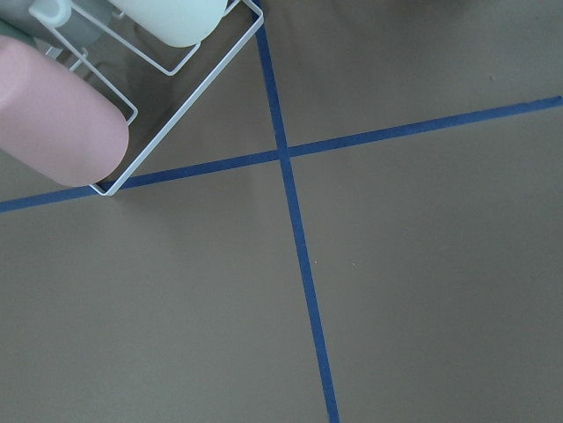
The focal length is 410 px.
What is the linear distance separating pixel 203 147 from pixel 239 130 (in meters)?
0.038

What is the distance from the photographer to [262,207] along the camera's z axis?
390mm

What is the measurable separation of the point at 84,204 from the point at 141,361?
0.161 m

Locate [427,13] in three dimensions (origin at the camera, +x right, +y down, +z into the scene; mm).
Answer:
(137, -189, 385)

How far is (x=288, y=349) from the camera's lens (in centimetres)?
39.0

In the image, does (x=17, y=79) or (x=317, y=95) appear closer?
(x=17, y=79)

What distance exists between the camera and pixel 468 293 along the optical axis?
1.267 ft

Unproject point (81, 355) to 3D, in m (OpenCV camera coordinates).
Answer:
(-0.194, 0.137, 0.395)

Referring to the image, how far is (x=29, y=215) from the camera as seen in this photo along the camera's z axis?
395 mm

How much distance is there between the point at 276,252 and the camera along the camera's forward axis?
0.390 m

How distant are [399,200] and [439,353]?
150 millimetres

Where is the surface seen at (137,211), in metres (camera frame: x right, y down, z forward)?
(-0.138, -0.003, 0.393)

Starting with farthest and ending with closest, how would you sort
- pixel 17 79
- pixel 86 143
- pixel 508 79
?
pixel 508 79 > pixel 86 143 > pixel 17 79

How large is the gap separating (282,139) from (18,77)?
8.55 inches

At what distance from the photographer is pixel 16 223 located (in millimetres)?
396

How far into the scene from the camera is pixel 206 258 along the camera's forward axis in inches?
15.43

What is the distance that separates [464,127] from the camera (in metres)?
0.385

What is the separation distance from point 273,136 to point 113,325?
0.780 feet

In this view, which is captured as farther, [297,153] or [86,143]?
[297,153]

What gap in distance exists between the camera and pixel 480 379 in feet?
1.267

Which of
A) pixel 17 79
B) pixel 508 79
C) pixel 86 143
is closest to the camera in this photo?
pixel 17 79

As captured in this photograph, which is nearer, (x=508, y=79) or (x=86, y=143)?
(x=86, y=143)

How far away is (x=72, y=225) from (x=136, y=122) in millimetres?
116
